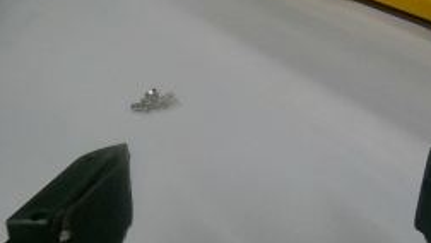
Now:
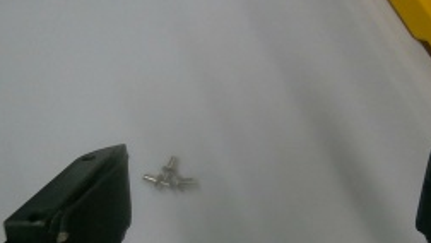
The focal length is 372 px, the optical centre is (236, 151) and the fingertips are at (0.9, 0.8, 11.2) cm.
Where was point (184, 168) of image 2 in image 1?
[163, 89]
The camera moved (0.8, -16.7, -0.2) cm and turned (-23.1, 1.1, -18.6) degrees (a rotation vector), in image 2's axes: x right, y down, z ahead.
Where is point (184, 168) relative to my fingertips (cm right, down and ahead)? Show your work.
Match in image 1: (163, 89)
Lens distortion: small
Without the rotation = (163, 89) rotated by (23.1, -1.1, 18.6) degrees = (197, -112)
Shift in y = -112 - 168 = -280 px
Pixels from centre = -112 - 151 = -263 px
Depth = (focal length * move down - pixels from centre * move ahead) / shift = (372 * (-16.7) - (-263) * (-0.2)) / (-280) = (-6212.4 - 52.6) / (-280) = -6265 / (-280) = 22.4 cm
Right of the camera = (x - centre x) * depth / focal length = (184 - 236) * 22.4 / 372 = -3.1 cm
Down from the camera = (y - centre y) * depth / focal length = (168 - 151) * 22.4 / 372 = 1.0 cm
Offset = (right, down, depth) - fingertips = (-3.1, 1.0, 22.4) - (0.9, 0.8, 11.2) = (-4.0, 0.2, 11.2) cm
Between the fingers? no
